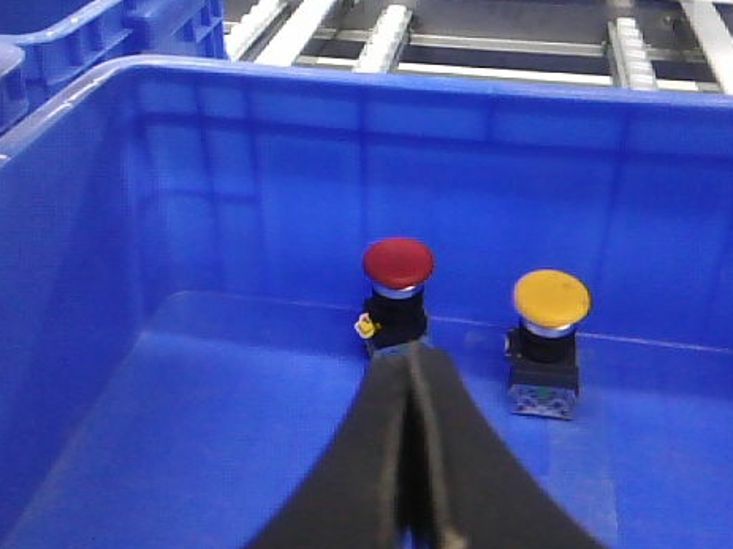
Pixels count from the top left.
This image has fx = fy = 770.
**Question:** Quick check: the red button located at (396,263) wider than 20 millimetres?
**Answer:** yes

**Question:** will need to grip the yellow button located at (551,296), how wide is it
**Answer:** Maybe 37 millimetres.

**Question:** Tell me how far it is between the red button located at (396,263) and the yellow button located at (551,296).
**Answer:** 82 millimetres

